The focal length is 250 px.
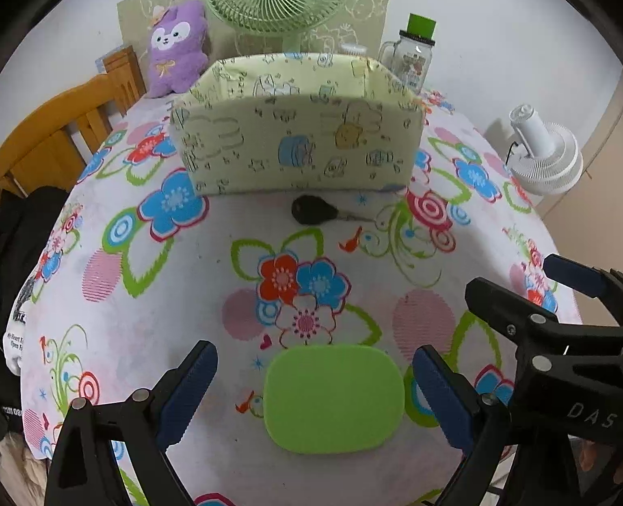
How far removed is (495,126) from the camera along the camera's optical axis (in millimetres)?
597

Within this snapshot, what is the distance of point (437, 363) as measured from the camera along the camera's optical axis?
83 millimetres

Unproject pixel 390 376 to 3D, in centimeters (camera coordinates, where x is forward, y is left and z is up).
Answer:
(14.2, -5.1, -7.9)

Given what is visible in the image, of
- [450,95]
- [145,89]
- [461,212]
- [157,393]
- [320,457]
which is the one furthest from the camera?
[450,95]

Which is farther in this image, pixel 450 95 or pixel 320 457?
pixel 450 95

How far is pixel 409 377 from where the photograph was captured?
150 millimetres

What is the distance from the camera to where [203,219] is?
0.210 meters

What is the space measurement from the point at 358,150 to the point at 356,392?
6.96 inches

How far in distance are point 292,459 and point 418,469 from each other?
91 millimetres

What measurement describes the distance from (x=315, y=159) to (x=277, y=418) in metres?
0.190

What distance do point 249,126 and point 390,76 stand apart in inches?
6.33

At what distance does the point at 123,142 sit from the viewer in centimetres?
28.8

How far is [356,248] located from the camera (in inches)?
7.94

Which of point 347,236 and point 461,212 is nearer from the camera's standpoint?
point 347,236

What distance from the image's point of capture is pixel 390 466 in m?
0.115

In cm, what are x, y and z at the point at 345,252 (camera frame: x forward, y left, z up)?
(19.9, -2.7, 0.1)

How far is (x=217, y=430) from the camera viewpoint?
0.407 feet
